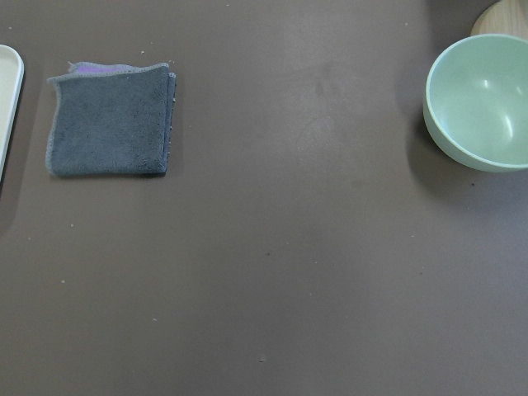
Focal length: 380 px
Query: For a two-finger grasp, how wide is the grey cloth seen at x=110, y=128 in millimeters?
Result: 126 mm
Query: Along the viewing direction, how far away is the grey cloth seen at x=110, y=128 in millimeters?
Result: 401 mm
